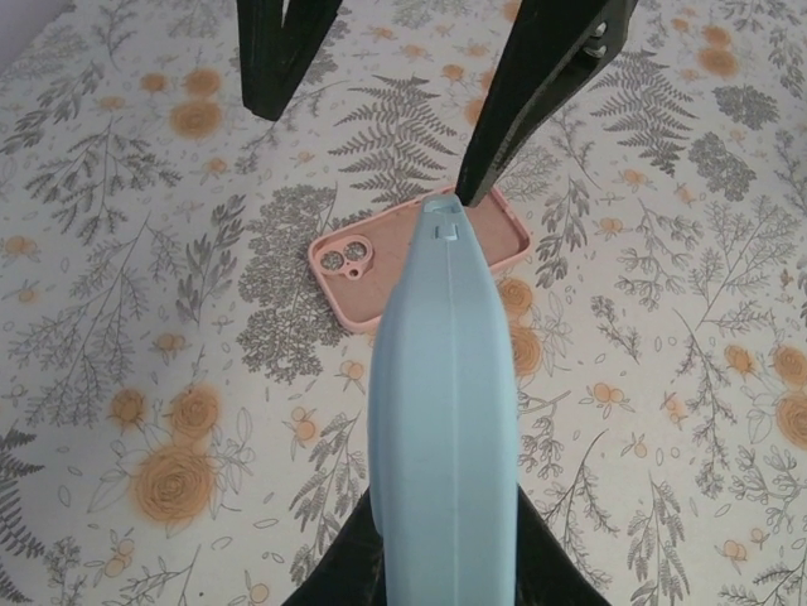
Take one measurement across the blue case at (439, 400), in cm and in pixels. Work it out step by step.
Physical size ≈ 1.8 cm
Edge pixels: (370, 400), (516, 400)
Size in pixels = 516 - 370 = 146 px
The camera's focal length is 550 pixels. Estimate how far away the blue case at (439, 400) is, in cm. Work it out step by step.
Depth = focal length × physical size / size in pixels = 550 × 1.8 / 146 = 6.8 cm
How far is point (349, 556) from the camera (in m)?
0.063
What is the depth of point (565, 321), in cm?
38.1
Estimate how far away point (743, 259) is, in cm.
42.3
